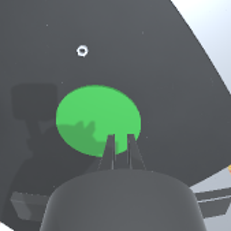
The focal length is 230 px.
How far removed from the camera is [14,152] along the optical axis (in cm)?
31.0

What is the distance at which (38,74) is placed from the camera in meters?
0.240

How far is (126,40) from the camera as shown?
0.707 ft

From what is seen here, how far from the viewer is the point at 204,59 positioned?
0.222 meters

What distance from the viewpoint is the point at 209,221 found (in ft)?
6.519

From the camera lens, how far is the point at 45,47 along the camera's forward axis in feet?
0.730

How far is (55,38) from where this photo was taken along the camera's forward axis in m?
0.217

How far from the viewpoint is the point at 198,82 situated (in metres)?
0.237
